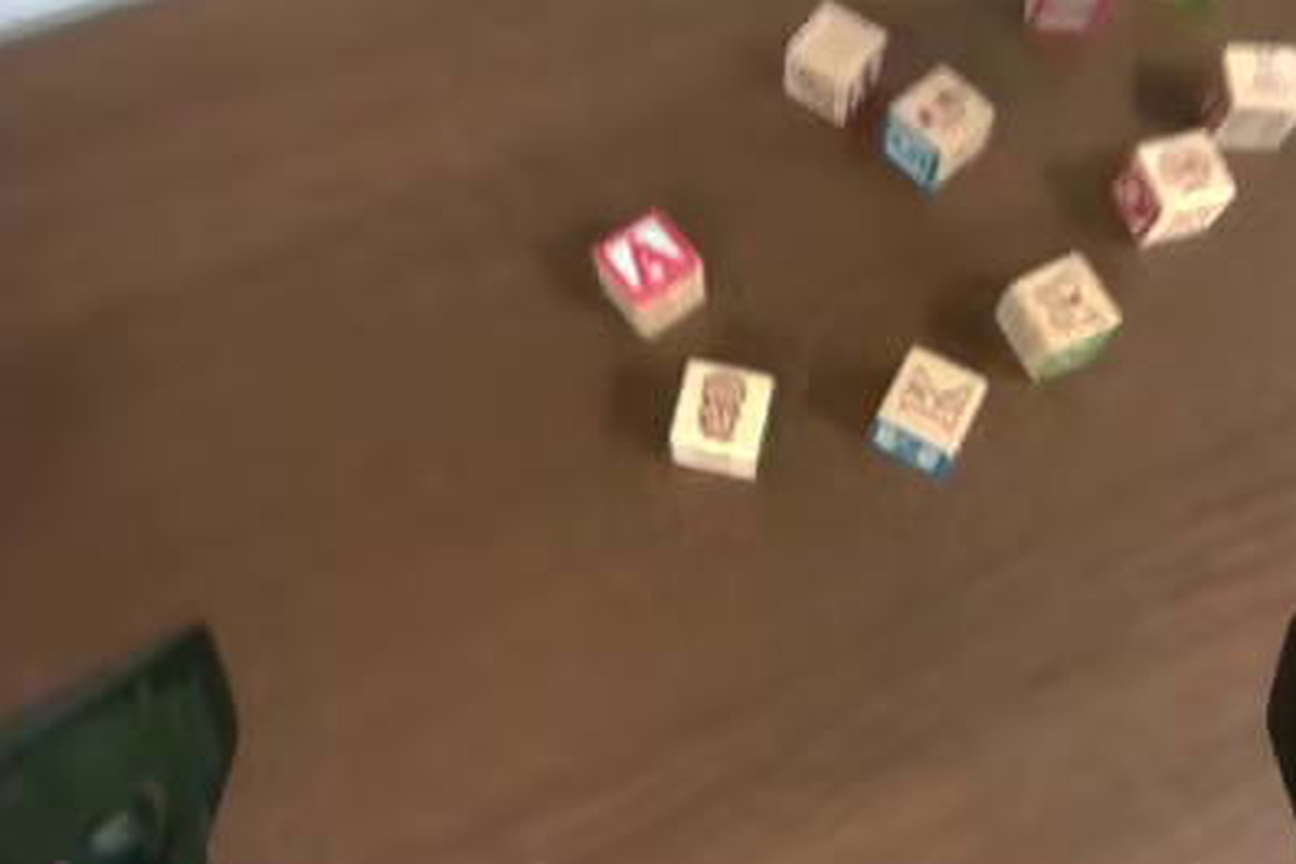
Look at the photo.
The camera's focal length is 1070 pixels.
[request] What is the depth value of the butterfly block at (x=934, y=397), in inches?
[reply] The depth is 14.8 in.
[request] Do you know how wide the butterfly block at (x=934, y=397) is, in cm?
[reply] I'd estimate 3.1 cm.
